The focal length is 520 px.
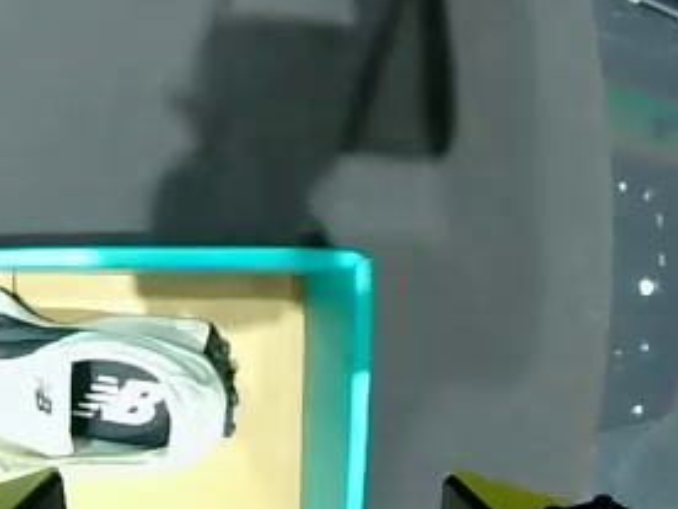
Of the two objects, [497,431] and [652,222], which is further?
[652,222]

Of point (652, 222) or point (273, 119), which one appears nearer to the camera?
point (273, 119)

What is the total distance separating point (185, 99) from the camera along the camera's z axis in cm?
35.3

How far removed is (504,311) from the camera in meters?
0.411

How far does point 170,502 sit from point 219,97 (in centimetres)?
30.6

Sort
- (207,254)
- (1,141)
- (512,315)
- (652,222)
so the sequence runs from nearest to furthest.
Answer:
1. (207,254)
2. (1,141)
3. (512,315)
4. (652,222)

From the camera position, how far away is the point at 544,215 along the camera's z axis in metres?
0.419

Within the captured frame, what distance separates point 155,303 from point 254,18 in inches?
8.82

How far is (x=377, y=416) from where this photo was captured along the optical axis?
15.29 inches

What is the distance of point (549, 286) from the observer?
422 mm

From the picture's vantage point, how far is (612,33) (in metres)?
1.326

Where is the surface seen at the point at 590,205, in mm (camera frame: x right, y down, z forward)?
(228, -47, 431)

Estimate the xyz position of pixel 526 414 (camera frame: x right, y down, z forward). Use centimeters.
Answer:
(16.7, 13.5, 42.0)

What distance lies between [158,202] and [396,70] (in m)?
0.207

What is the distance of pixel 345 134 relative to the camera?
38.0 centimetres

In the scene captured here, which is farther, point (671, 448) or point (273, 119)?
point (671, 448)

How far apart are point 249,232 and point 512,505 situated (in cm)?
29.8

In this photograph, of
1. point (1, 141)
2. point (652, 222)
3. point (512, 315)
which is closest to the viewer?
point (1, 141)

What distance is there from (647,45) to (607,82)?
276 millimetres

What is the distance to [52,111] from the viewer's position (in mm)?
331

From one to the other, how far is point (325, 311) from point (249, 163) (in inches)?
5.03

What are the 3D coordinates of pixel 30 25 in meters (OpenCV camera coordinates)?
(-0.231, -0.184, 0.324)

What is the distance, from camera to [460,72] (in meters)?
0.400
